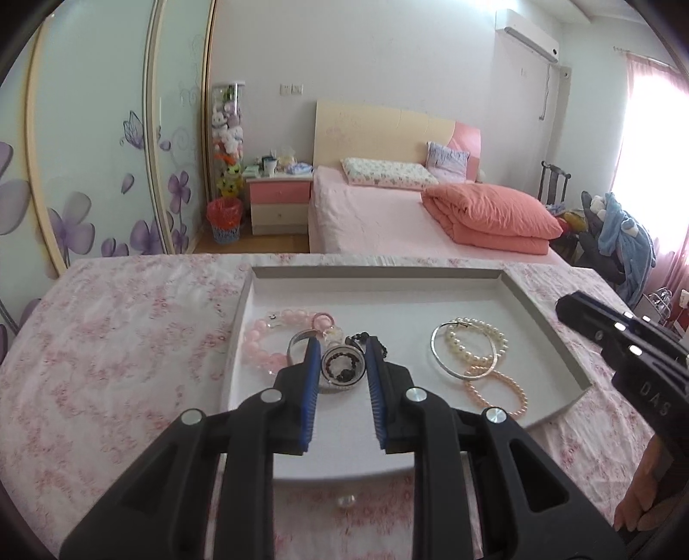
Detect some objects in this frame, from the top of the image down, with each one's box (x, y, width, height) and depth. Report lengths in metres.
floral pillow: [426, 142, 44, 42], 1.899 m
floral pillow: [341, 158, 97, 32], 1.618 m
pink nightstand: [247, 173, 66, 62], 1.785 m
pink folded quilt: [422, 182, 140, 58], 1.047 m
red trash can: [207, 197, 36, 47], 1.652 m
pink folded quilt: [423, 198, 126, 57], 1.129 m
white drawer box: [251, 204, 57, 31], 1.840 m
peach pearl bracelet: [242, 309, 93, 65], 0.207 m

